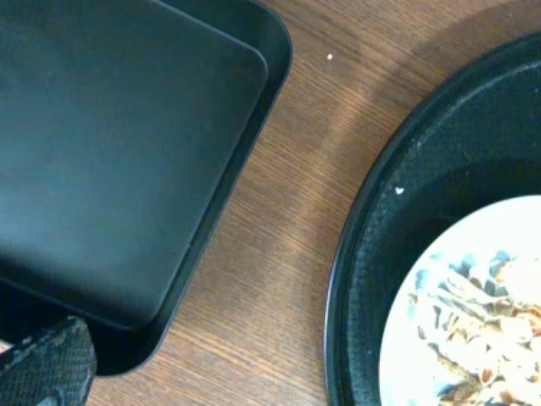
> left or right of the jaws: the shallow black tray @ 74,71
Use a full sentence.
Aligning the TCP with the shallow black tray @ 74,71 requires a shift to the left.
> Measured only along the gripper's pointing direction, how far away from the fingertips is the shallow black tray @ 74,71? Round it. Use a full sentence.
The along-axis distance from the fingertips to the shallow black tray @ 74,71 works out to 17 centimeters.
